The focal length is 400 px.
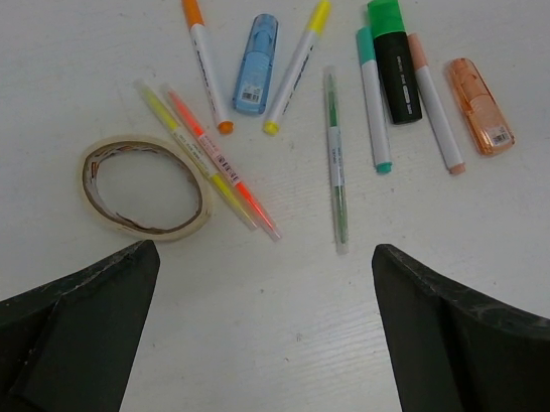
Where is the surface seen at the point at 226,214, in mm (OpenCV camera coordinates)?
(-39, 6, 314)

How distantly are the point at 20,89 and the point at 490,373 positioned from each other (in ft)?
1.224

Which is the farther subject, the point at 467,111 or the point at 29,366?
the point at 467,111

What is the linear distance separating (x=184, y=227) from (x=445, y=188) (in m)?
0.211

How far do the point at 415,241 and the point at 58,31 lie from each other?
0.340m

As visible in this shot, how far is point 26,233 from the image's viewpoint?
0.307 metres

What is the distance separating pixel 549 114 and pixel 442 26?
118 mm

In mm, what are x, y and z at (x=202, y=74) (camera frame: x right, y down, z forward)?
(-59, -109, 326)

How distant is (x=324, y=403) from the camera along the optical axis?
0.985 feet

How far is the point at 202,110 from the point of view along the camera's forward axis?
1.060ft

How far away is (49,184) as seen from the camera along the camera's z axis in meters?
0.312

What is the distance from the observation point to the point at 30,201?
0.310 metres

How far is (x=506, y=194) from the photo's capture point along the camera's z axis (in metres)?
0.323

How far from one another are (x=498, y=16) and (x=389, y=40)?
0.109 meters

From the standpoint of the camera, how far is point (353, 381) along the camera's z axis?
0.303m

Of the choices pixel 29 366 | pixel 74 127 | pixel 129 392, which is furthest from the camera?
pixel 74 127

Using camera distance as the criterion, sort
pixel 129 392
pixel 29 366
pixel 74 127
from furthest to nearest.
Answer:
pixel 74 127 > pixel 129 392 > pixel 29 366

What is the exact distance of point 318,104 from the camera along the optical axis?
0.327m

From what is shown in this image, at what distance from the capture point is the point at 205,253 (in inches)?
12.22

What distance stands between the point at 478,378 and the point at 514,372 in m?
0.012

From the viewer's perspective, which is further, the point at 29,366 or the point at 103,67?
the point at 103,67

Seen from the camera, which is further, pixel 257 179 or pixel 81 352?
pixel 257 179

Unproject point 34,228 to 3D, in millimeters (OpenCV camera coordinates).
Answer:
(-188, 17, 308)
